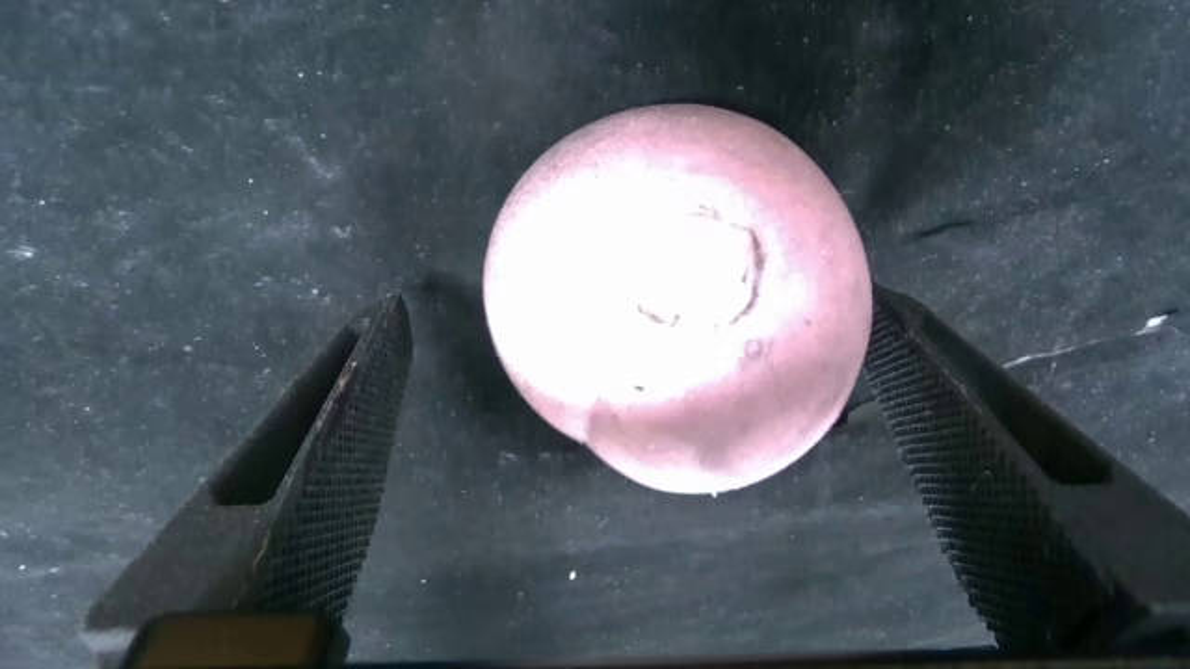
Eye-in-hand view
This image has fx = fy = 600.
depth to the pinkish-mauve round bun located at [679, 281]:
8.1 centimetres
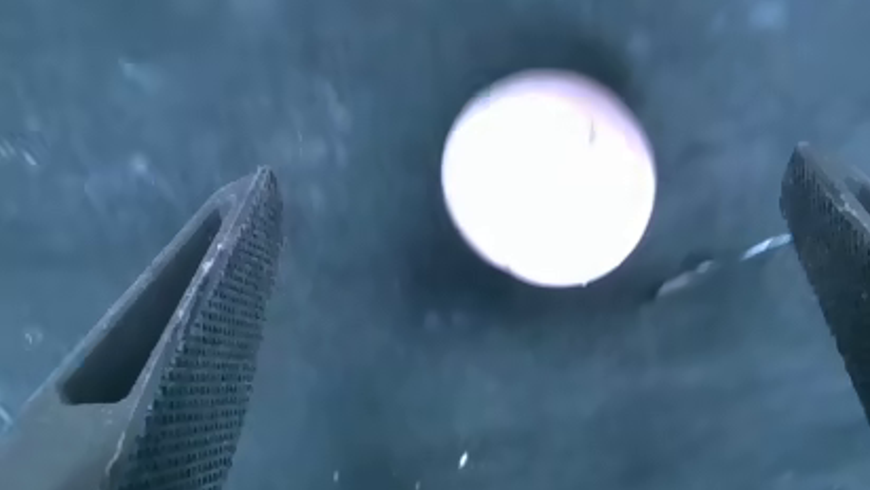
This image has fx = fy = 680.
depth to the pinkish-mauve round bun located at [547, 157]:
19.9 centimetres
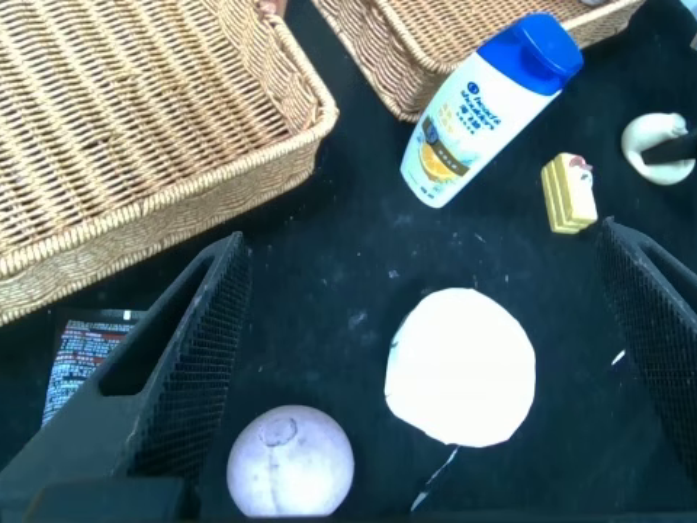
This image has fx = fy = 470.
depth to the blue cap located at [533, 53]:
25.6 centimetres
